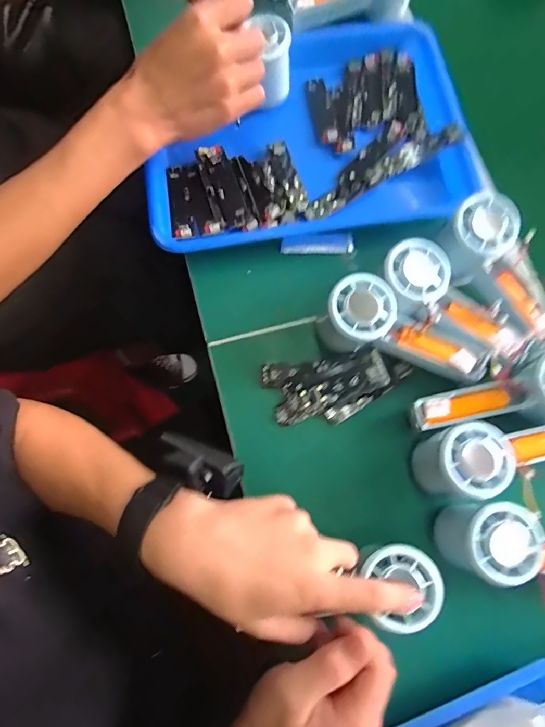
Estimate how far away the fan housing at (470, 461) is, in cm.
34.8
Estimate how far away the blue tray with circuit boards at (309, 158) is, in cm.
44.0
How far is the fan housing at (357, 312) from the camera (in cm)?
37.1
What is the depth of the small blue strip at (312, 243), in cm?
42.1
